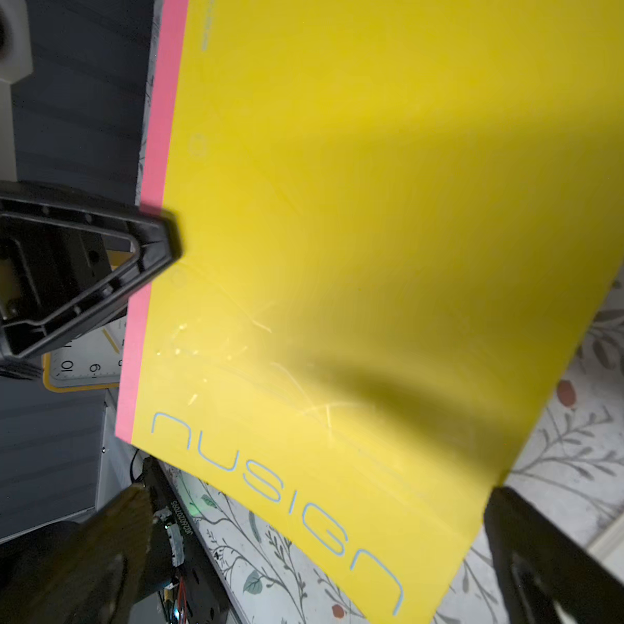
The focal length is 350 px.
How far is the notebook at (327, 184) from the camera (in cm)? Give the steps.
Actual size ≈ 14.4 cm
Opposite edges: (152, 90), (589, 324)
Size in pixels = √((589 - 152)² + (324 - 90)²) = 496 px
Depth = focal length · actual size / size in pixels = 350 · 14.4 / 496 = 10.2 cm
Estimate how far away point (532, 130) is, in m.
0.079
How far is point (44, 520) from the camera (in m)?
0.582
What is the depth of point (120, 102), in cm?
44.6
